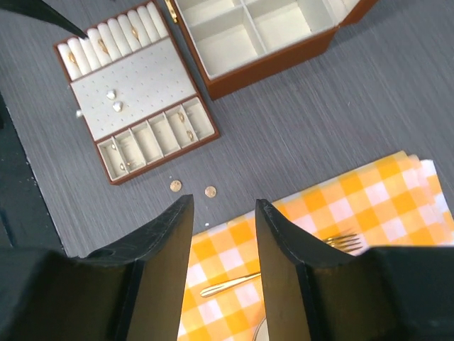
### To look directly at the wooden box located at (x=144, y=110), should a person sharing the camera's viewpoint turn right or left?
left

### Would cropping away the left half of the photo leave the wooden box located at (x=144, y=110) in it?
no

